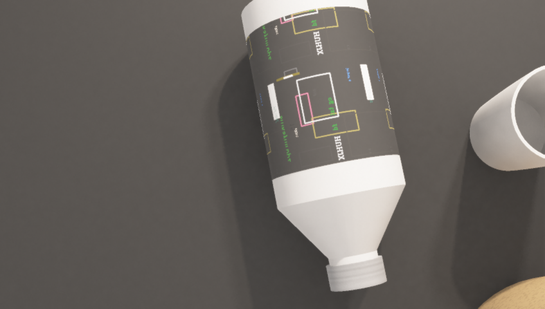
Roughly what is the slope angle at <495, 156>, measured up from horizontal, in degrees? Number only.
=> 88
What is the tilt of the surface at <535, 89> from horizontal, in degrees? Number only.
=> 88
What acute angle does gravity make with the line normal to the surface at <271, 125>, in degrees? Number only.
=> 60
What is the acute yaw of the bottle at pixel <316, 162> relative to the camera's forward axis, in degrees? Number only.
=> 11
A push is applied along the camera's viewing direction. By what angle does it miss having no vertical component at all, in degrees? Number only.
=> 83
